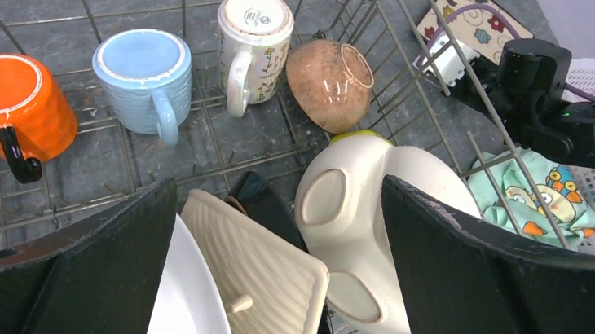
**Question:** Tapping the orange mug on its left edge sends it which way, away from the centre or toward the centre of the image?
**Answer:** Toward the centre.

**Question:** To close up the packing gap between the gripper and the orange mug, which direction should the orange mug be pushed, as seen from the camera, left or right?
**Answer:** Right.

